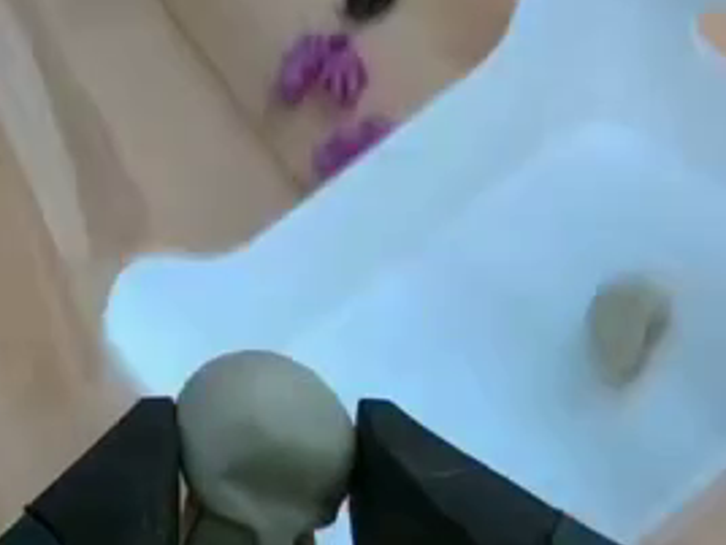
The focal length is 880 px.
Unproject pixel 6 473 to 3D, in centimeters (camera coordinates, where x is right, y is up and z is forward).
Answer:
(-13.0, -7.4, 30.5)

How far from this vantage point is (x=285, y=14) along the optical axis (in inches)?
16.10

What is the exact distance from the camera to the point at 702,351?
0.283 metres

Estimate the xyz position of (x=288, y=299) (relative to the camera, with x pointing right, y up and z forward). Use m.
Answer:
(-0.026, -0.009, 0.294)

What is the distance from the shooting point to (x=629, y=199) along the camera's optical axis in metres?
0.317

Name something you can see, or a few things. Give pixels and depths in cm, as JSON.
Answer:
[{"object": "pale beige skull", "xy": [261, 448], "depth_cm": 9.6}]

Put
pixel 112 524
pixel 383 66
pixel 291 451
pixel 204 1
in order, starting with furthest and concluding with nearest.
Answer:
pixel 204 1
pixel 383 66
pixel 291 451
pixel 112 524

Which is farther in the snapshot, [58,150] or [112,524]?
[58,150]

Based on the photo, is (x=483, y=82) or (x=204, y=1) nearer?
(x=483, y=82)

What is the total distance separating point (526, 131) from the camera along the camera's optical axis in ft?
1.051

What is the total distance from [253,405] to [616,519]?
0.625 ft

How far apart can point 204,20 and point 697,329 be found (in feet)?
0.850

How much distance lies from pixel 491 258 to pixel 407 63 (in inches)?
4.13

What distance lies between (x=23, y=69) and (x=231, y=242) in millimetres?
175

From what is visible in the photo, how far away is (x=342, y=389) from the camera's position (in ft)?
0.976

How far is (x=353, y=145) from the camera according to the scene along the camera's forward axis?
1.130ft

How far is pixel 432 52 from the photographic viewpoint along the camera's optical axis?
377 mm

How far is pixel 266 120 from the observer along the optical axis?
1.230 feet
